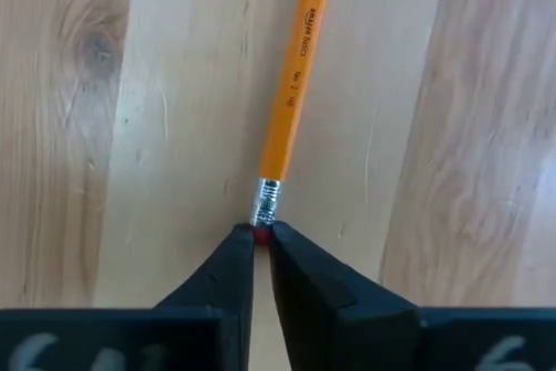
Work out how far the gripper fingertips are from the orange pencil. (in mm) 63 mm.
